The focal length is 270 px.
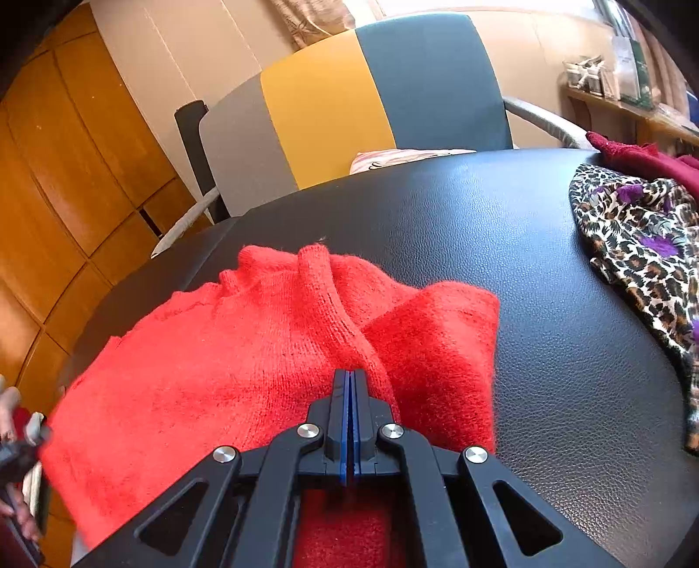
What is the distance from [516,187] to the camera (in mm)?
223

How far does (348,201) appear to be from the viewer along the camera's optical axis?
12.60 inches

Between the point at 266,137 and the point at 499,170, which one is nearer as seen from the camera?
the point at 499,170

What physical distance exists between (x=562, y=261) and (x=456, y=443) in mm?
156

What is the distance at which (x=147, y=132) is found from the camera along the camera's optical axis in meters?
0.974

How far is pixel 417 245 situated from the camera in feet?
0.713

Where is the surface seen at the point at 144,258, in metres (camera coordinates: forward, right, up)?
(1.063, -1.032, 0.232)

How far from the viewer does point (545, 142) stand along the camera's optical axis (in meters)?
0.768

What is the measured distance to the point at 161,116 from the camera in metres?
0.926

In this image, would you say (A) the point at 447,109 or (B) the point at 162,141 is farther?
(B) the point at 162,141

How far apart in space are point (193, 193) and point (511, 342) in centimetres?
174.5

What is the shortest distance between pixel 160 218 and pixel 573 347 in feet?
5.338

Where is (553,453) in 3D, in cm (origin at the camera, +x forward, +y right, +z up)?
(8.4, 9.8, -7.1)

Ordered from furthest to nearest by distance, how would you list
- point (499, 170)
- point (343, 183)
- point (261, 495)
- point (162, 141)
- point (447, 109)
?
point (162, 141) → point (447, 109) → point (343, 183) → point (499, 170) → point (261, 495)

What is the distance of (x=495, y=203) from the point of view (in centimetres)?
21.8

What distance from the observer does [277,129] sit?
2.512ft

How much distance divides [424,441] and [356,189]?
325 millimetres
